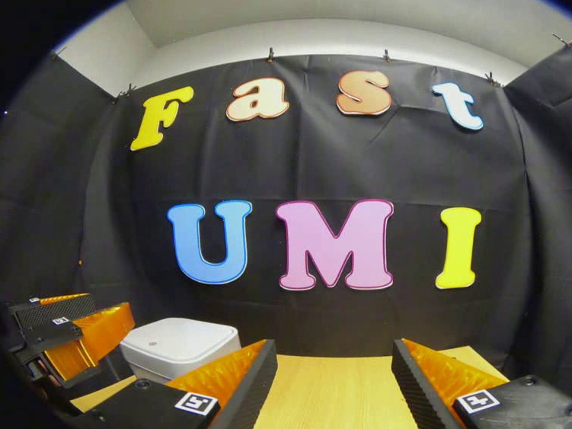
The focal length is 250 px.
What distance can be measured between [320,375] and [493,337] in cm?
71.7

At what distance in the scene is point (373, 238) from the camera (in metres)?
0.69

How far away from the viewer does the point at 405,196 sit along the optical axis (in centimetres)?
68.2

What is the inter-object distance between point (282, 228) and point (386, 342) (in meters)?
0.57

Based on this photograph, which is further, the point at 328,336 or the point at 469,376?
the point at 328,336

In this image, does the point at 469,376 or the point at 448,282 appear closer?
the point at 469,376

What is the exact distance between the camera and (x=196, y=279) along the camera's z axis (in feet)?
2.58

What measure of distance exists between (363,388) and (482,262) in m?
0.62

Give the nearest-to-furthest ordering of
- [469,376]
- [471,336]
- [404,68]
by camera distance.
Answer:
[469,376], [471,336], [404,68]

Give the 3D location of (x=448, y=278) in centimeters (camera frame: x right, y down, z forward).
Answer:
(52.8, 22.8, 63.5)

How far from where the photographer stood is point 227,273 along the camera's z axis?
30.35 inches

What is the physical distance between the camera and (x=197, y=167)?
80.7cm

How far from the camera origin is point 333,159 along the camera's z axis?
2.412 ft

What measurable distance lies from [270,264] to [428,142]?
27.67 inches

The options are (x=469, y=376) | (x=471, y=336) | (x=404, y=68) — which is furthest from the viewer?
(x=404, y=68)

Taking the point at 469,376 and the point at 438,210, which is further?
the point at 438,210

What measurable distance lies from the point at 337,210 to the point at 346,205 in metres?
0.03

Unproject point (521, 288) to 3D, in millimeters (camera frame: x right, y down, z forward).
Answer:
(899, 298, 557)

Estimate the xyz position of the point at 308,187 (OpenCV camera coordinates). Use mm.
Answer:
(68, -96, 738)

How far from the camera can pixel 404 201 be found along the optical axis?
680 mm

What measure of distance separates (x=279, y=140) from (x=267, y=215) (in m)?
0.28

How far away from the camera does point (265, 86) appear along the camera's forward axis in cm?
81.6

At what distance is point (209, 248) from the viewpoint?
78.4 centimetres
